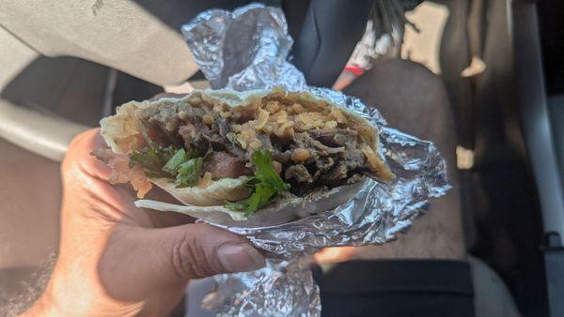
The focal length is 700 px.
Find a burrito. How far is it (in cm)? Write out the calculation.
Pixel: (242, 153)
Edges: (93, 153), (383, 161)
Apparent span = √((383 − 93)² + (161 − 153)²) = 290 px
Physical span ≈ 11.5 cm
Distance = focal length × physical span ÷ apparent span = 700 × 11.5 ÷ 290 = 27.8 cm
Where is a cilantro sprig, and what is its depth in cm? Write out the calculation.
Pixel: (260, 185)
Edges: (245, 215), (271, 154)
Apparent span = √((271 − 245)² + (215 − 154)²) = 66 px
Physical span ≈ 2.5 cm
Distance = focal length × physical span ÷ apparent span = 700 × 2.5 ÷ 66 = 26.5 cm
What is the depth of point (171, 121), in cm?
28.0
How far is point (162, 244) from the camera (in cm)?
31.9
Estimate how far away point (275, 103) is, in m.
0.285
